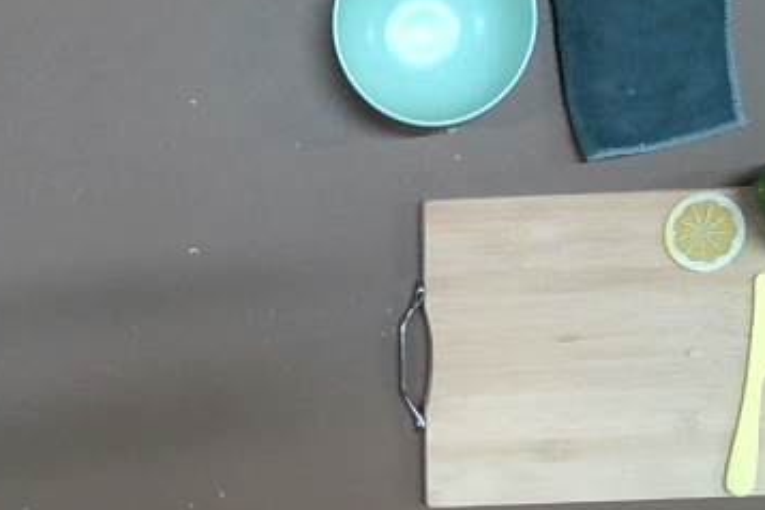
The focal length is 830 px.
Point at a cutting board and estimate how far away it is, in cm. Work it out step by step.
Location: (586, 378)
Endpoints: (641, 194), (651, 498)
Apparent span = √((651 − 641)² + (498 − 194)²) = 304 px
Physical span ≈ 23.5 cm
Distance from the camera = focal length × physical span ÷ apparent span = 830 × 23.5 ÷ 304 = 64.2 cm
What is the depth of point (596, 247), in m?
0.608
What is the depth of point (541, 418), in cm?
63.1
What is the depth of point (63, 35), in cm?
58.9
